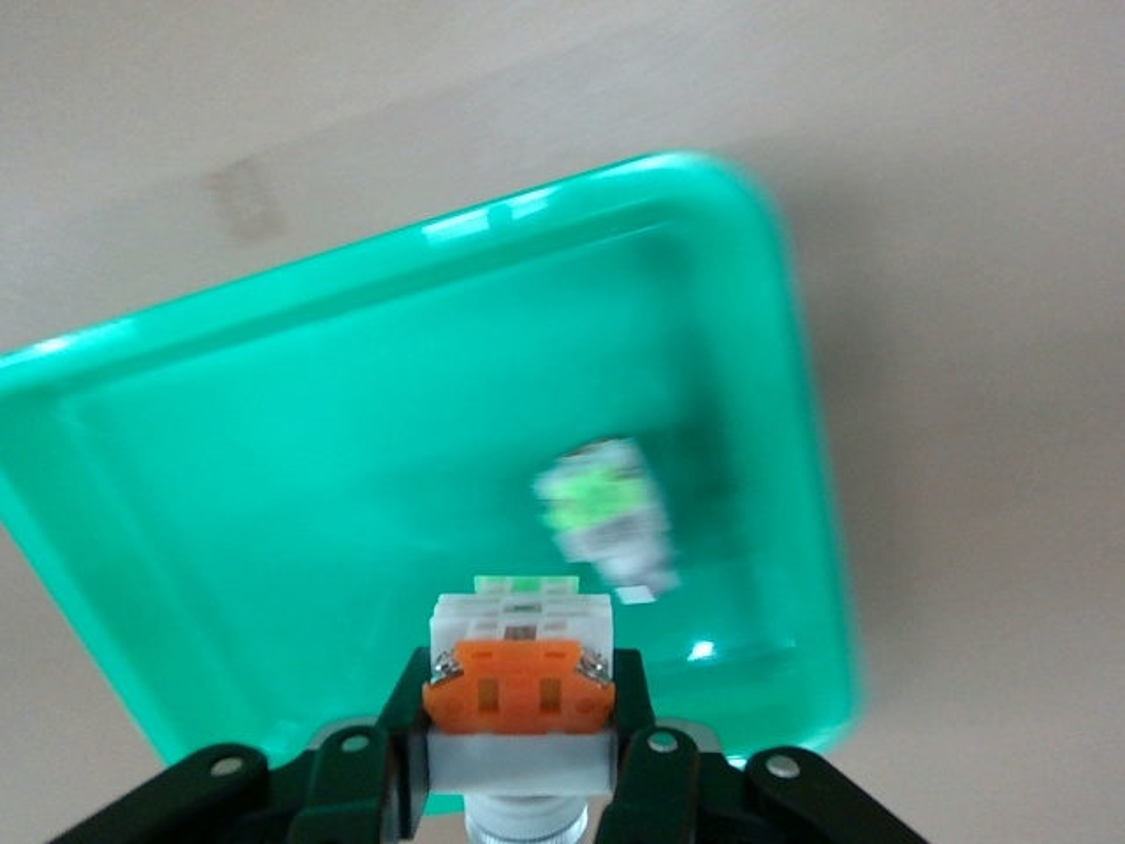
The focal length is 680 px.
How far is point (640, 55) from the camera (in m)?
0.222
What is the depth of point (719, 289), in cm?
23.9
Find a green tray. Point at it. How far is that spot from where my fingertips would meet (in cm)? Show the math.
Where the fingertips would meet: pixel (525, 687), depth ≈ 16.4 cm
Green tray: pixel (264, 440), depth ≈ 29.0 cm
Forward = object depth - fingertip depth = 29.0 - 16.4 = 12.6 cm
Right of the fingertips ≈ -11.9 cm
Down from the fingertips ≈ -5.8 cm
Straight-line distance = sqrt(forward^2 + right^2 + down^2) = sqrt(12.6^2 + (-11.9)^2 + (-5.8)^2) = 18.3 cm
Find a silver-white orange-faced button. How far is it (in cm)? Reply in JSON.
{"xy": [519, 677], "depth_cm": 13.0}
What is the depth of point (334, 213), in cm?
25.2
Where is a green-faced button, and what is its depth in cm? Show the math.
Position in the image: (605, 512)
Edge pixels: (577, 451), (644, 598)
Apparent size = sqrt((644 - 577)^2 + (598 - 451)^2) = 162 px
Actual size ≈ 6.8 cm
Depth = focal length * actual size / apparent size = 680 * 6.8 / 162 = 28.5 cm
